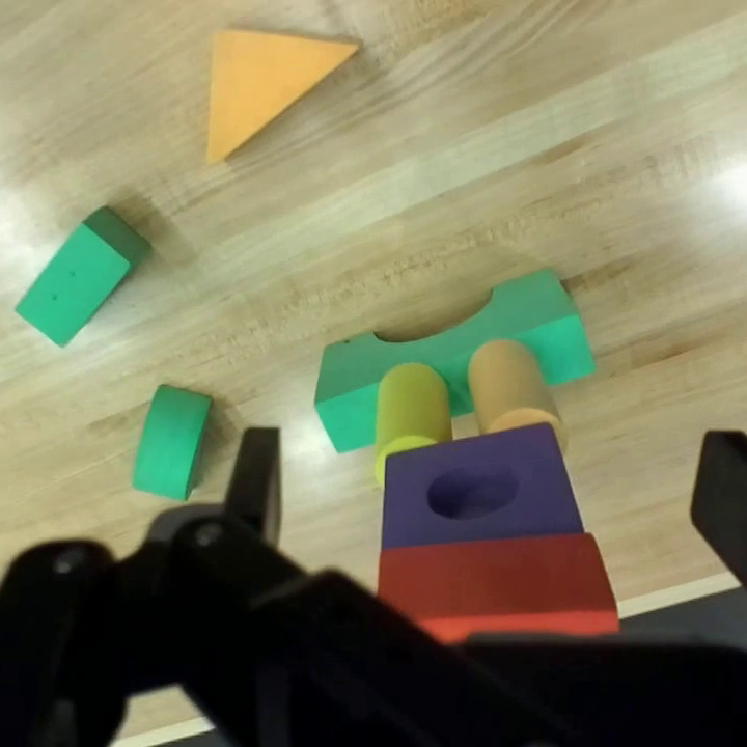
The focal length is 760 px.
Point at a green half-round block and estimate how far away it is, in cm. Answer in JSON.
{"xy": [177, 411], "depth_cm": 50.5}
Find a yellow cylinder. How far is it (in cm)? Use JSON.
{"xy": [413, 423], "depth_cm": 35.9}
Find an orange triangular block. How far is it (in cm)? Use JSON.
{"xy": [270, 65], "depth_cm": 38.6}
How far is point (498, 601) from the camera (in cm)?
25.0
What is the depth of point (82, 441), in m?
0.54
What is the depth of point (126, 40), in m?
0.42
